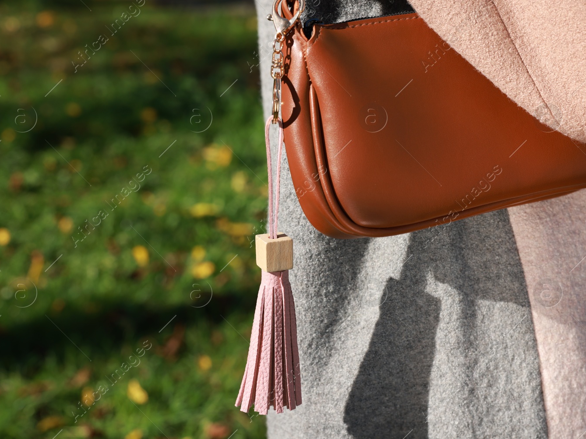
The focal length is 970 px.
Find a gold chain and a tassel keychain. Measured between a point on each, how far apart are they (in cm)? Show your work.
Gold chain: pixel (277, 73), depth ≈ 45.8 cm
Tassel keychain: pixel (274, 283), depth ≈ 48.8 cm
Difference across the image ≈ 10.2 cm
Depth difference = 48.8 - 45.8 = 3.0 cm
Straight-line distance = √(difference across the image² + depth difference²) = √(10.2² + 3.0²) = 10.6 cm
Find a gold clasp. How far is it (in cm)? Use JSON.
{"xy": [282, 20], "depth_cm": 45.1}
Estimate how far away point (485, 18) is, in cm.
45.2
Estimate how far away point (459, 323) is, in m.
0.518
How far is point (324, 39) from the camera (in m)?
0.454
